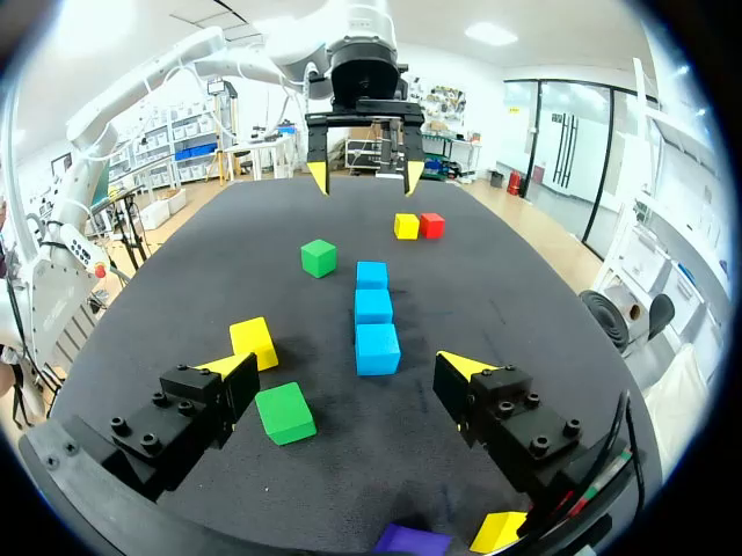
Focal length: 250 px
<question>To give the yellow cube near <251, 338> more sideways clearance from the red cube near <431, 222>, which way should the yellow cube near <251, 338> be slid in the image, right or left?
(A) left
(B) right</question>
<answer>(A)</answer>
<question>Sorting objects by depth in ascending order, with depth measured from the camera, which comes first, the green cube near <284, 411> or the red cube near <431, 222>?
(A) the red cube
(B) the green cube</question>
<answer>(B)</answer>
<question>Suppose one were moved onto the camera's line of sight to the other, both keeping their distances. Which of the green cube near <284, 411> or the red cube near <431, 222> would do the blocking?
(A) the green cube
(B) the red cube</question>
<answer>(A)</answer>
<question>Which arrow key, right or left, moves a cursor on this image from the green cube near <284, 411> toward the red cube near <431, 222>?
(A) right
(B) left</question>
<answer>(A)</answer>
<question>If the arm must stay on the far side of the yellow cube near <251, 338> from the uncovered end blue cube near <377, 346>, which side of the yellow cube near <251, 338> should it be on, left or right?
(A) left
(B) right</question>
<answer>(A)</answer>
